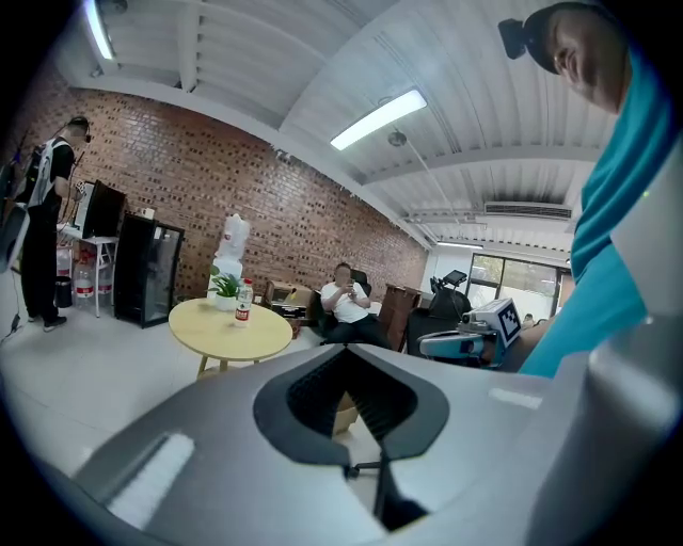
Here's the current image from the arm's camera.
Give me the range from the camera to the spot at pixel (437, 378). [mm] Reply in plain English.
The spot at pixel (437, 378) has a depth from the camera of 59 mm.
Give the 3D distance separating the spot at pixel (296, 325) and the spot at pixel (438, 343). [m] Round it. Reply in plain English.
The actual distance between the spot at pixel (296, 325) and the spot at pixel (438, 343) is close to 2.71 m.
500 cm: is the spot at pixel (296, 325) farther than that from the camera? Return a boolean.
false
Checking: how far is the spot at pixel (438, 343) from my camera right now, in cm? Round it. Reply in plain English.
The z-distance from the camera to the spot at pixel (438, 343) is 20 cm.
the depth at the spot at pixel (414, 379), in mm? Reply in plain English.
Looking through the camera, the spot at pixel (414, 379) is about 63 mm away.
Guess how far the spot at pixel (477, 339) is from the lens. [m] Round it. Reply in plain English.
Looking through the camera, the spot at pixel (477, 339) is about 0.19 m away.
